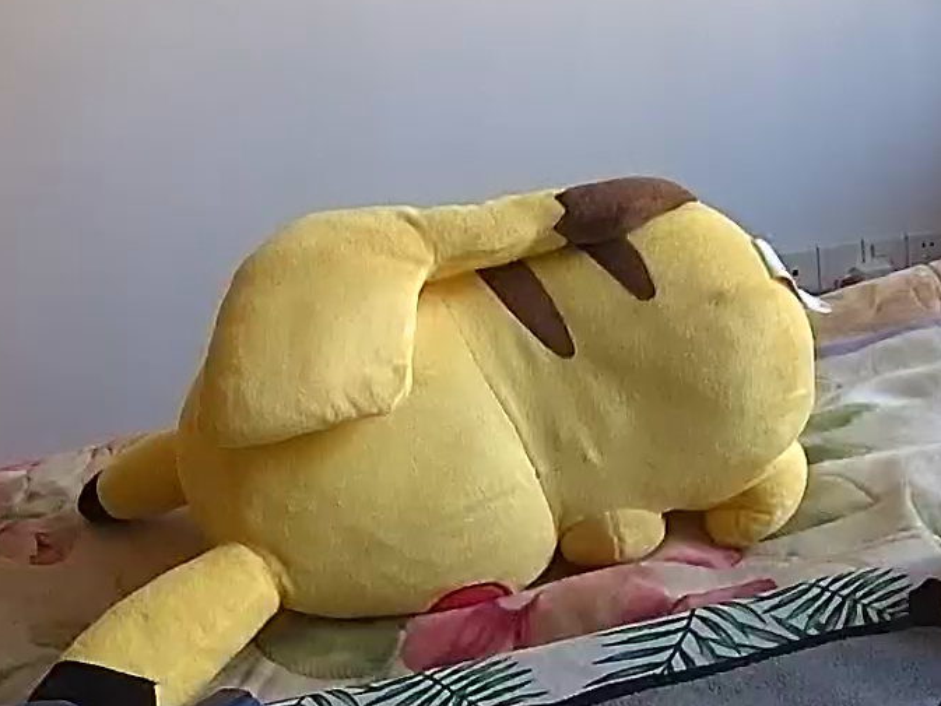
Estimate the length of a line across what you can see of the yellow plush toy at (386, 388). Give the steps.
Physical size ≈ 22.1 cm
Edges: (334, 213), (448, 592)
Apparent size = √((448 − 334)² + (592 − 213)²) = 396 px
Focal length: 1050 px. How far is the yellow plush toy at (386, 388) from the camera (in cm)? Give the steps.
Depth = focal length × physical size ÷ apparent size = 1050 × 22.1 ÷ 396 = 58.6 cm
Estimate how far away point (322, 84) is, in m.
1.419
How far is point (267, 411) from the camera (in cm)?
50.2
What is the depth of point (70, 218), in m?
1.403
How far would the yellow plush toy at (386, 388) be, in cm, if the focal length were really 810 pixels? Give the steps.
Depth = focal length × physical size ÷ apparent size = 810 × 22.1 ÷ 396 = 45.2 cm
